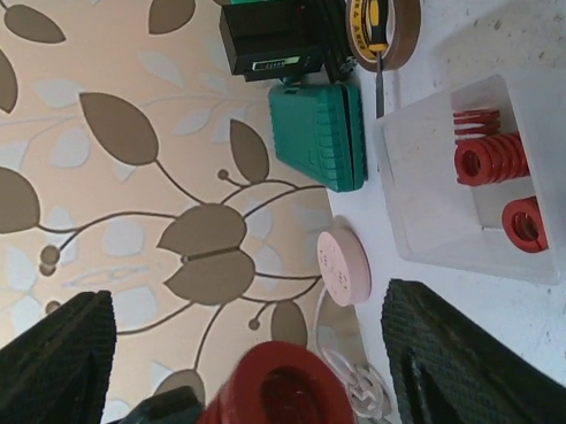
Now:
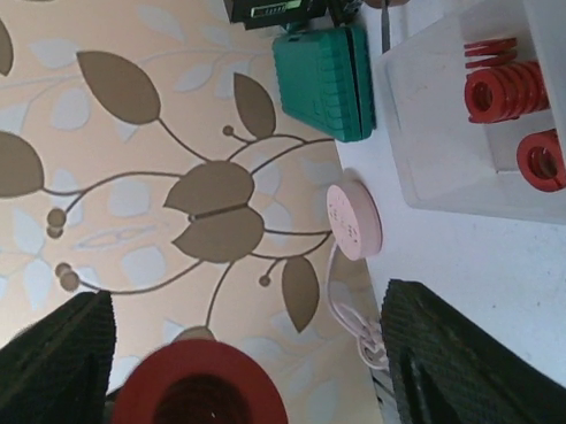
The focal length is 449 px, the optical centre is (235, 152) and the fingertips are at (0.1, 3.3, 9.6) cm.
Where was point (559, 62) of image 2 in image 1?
[539, 142]
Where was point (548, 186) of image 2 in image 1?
[530, 247]
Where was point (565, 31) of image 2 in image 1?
[543, 115]
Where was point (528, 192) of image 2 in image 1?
[512, 251]
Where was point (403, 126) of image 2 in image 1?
[397, 184]
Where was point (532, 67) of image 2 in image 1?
[514, 139]
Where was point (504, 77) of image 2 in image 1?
[490, 147]
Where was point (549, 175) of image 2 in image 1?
[531, 237]
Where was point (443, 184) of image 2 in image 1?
[433, 239]
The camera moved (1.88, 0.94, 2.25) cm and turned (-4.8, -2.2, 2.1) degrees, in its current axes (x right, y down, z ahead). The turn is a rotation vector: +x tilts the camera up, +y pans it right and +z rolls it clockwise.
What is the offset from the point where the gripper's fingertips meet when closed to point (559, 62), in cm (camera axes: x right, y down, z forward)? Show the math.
In image 1: (539, 142)
Lens distortion: small
With the camera's turn undone = (539, 142) rotated by (4.8, 2.2, -2.1) degrees = (566, 92)
Disparity in y = 92 − 62 = 30 px
Pixels from centre = 92 − 152 = -60 px
Depth = (focal length × move down − pixels from centre × move ahead) / disparity = (449 × 0.94 − (-60) × 2.25) / 30 = (422.06 − (-135)) / 30 = 557.06 / 30 = 18.6 cm
Right of the camera ≈ 13.6 cm
Down from the camera ≈ -3.8 cm
From the fingertips = (right, down, depth) − fingertips = (13.6, -3.8, 18.6) − (0.1, 3.3, 9.6) = (13.5, -7.1, 9.0) cm
Between the fingers? no
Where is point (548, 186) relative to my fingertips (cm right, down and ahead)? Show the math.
In image 1: (530, 247)
Lens distortion: small, but there's too little parallax to triangulate reliably
Depth ≈ 21.5 cm
Right of the camera ≈ 15.2 cm
Down from the camera ≈ 1.7 cm
From the fingertips = (right, down, depth) − fingertips = (15.2, 1.7, 21.5) − (0.1, 3.3, 9.6) = (15.1, -1.6, 11.9) cm
Between the fingers? no
